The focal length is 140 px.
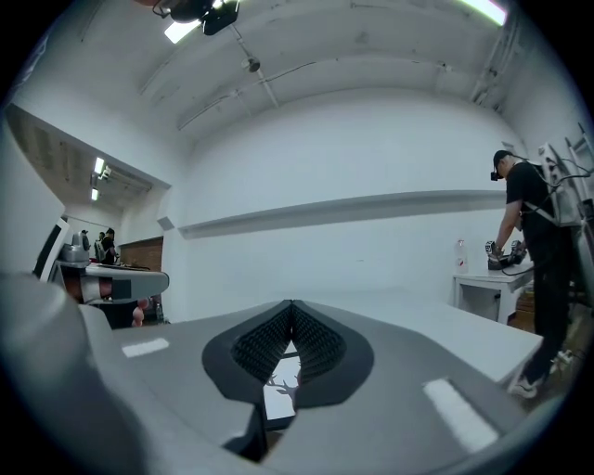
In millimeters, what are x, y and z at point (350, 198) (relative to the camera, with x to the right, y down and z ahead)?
(416, -274, 1015)

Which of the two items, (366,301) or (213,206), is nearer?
(366,301)

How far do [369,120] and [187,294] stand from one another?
295.5 cm

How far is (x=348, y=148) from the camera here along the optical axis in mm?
1084

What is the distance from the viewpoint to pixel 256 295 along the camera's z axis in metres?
1.224

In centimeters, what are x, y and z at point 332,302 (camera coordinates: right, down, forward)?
(29.1, 55.0, 102.7)

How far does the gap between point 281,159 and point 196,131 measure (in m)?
1.775

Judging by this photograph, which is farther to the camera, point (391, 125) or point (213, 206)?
point (213, 206)

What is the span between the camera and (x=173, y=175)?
157.7 centimetres

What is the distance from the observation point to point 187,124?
1492 millimetres

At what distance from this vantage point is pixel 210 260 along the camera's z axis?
1.468 meters

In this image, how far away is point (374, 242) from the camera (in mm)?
1017

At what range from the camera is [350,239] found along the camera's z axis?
1.078 metres

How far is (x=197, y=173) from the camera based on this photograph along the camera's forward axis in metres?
1.696

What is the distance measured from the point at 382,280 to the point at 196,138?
3191mm

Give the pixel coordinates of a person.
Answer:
[533, 232]

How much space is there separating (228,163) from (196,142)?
4.105 feet

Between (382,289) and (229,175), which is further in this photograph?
(229,175)
